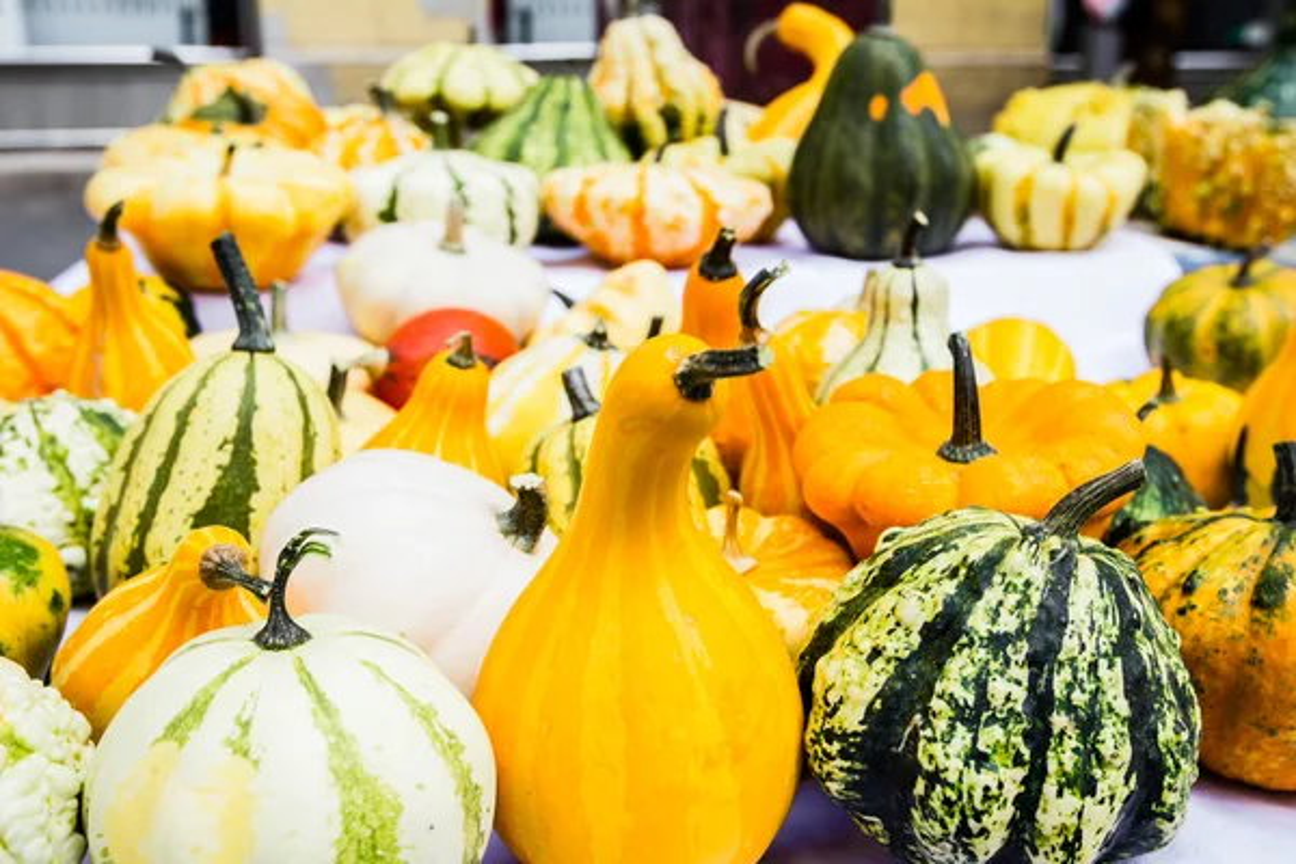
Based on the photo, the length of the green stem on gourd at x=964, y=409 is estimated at 5.0 cm.
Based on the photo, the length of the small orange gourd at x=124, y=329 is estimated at 10.1 cm.
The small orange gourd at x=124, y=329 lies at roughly 100.9 cm from the camera.
